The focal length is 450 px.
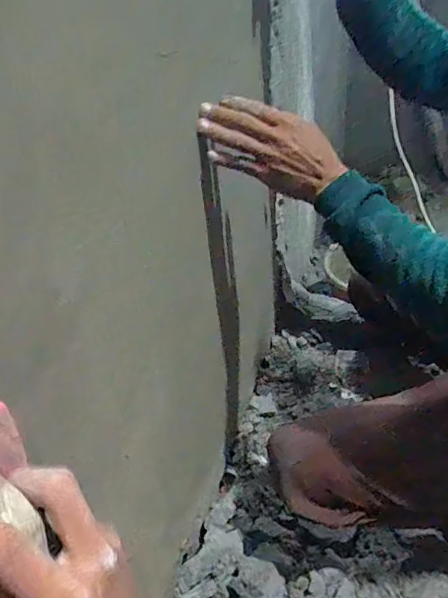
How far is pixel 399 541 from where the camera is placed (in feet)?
2.29

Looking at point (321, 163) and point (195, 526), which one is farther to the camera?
point (195, 526)

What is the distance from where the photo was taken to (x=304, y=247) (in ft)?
4.75

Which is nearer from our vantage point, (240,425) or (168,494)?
(168,494)

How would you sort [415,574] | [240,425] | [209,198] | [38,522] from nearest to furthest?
[38,522] → [209,198] → [415,574] → [240,425]

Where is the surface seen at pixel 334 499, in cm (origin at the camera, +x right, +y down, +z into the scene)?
(14.4, 26.1, 58.7)

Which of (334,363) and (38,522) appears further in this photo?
(334,363)

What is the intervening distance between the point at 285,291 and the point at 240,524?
518mm

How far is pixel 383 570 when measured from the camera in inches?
26.57

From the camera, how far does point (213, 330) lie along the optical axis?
67.7 cm

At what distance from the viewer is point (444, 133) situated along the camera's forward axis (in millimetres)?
1832

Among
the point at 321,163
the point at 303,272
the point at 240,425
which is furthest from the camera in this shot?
the point at 303,272

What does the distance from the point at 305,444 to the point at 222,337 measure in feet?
0.65

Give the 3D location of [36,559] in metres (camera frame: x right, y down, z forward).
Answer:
(-0.094, 0.131, 0.226)

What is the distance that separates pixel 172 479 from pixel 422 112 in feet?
5.81

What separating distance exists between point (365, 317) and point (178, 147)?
0.64 metres

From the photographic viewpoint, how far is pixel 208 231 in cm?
60.6

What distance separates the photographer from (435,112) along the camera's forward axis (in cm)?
178.2

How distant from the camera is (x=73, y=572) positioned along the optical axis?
9.42 inches

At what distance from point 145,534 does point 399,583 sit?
380mm

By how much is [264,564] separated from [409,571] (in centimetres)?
21.6

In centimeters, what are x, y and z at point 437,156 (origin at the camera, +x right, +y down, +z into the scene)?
(87.1, -58.0, 184.4)

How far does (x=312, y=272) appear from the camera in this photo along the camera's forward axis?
144.8cm
